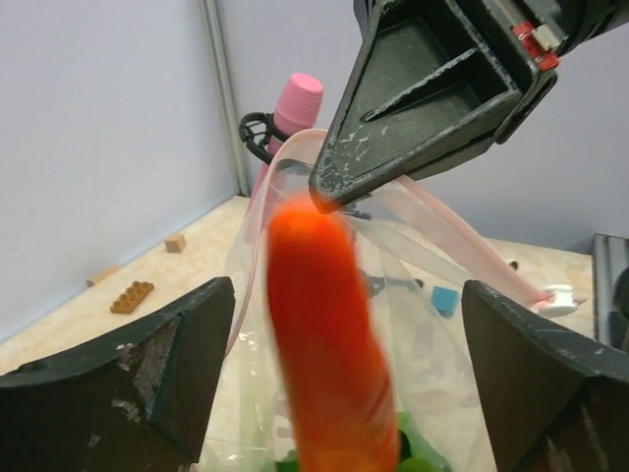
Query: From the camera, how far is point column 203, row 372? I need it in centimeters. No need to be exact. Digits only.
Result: 12
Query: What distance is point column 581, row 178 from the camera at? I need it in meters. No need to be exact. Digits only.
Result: 0.65
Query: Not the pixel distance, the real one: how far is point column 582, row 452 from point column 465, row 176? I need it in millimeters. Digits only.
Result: 722
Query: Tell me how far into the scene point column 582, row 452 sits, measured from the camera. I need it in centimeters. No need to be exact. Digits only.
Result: 7
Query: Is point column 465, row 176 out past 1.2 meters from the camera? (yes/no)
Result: No.
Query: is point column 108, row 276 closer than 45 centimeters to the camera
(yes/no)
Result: No.
